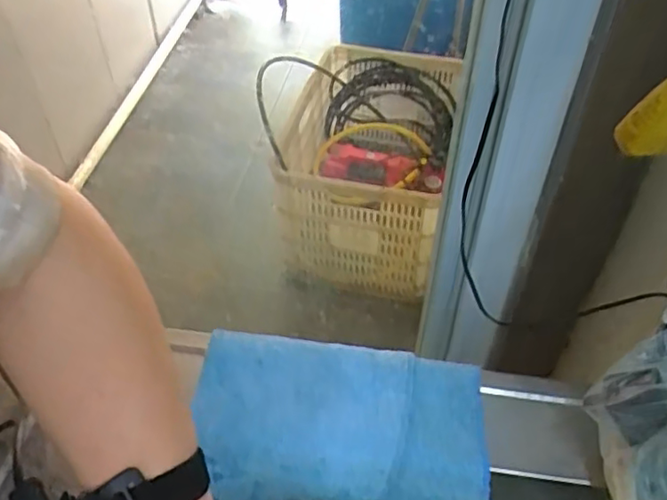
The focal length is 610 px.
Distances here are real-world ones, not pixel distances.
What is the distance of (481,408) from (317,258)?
118.5 centimetres

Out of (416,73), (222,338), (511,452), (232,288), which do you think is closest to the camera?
(511,452)

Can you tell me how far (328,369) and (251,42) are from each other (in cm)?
237.5

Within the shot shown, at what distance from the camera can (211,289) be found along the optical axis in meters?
2.058

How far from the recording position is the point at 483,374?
498 millimetres

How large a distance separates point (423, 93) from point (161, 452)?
1640 millimetres

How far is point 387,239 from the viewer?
1.475 m

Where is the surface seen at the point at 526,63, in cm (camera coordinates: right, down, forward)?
(14.4, -13.9, 45.9)

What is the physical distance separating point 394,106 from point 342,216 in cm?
56.6

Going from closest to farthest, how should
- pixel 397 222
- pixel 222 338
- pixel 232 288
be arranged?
pixel 222 338 < pixel 397 222 < pixel 232 288

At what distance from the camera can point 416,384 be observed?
49.6 cm

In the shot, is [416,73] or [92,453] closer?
[92,453]

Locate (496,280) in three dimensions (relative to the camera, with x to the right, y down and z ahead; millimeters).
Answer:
(167, 31, 628)

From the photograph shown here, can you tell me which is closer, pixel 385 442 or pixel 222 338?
pixel 385 442

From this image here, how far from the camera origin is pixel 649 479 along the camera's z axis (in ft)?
1.270

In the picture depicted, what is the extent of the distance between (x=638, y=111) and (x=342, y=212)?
3.832 ft

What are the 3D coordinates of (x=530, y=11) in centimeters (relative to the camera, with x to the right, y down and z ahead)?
(13.5, -16.4, 42.2)

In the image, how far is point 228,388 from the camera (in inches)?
19.27

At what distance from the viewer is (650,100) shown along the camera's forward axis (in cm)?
31.2

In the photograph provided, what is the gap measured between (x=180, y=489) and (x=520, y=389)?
11.38 inches

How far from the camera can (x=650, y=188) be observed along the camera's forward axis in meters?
0.510

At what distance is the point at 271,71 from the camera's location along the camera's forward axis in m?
2.047

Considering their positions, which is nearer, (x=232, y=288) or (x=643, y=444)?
(x=643, y=444)
